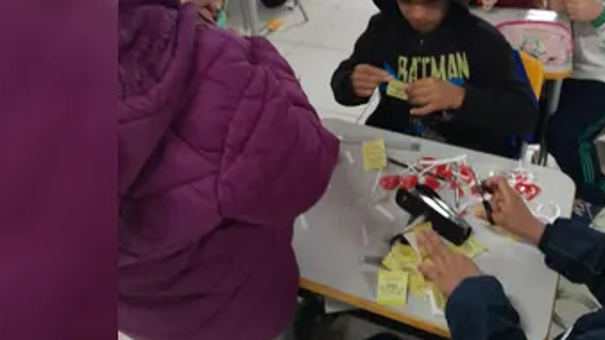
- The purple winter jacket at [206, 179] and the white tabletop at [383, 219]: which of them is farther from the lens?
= white tabletop
